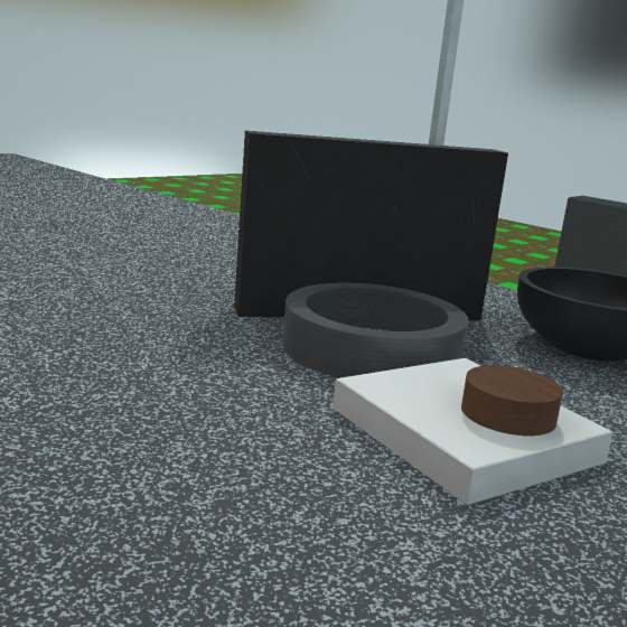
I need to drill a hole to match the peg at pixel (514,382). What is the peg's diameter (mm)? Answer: 38 mm
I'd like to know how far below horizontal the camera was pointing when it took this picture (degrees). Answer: 17°
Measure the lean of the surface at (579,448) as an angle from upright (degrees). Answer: 0°
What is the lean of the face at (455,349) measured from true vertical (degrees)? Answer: 0°
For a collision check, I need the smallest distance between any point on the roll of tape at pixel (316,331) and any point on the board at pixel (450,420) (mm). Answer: 7 mm
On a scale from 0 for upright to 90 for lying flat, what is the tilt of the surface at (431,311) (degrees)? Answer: 0°
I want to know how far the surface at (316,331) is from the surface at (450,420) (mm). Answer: 94 mm
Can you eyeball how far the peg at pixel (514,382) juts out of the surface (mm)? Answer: 14 mm
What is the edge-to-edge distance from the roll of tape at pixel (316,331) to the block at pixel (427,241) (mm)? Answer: 6 mm
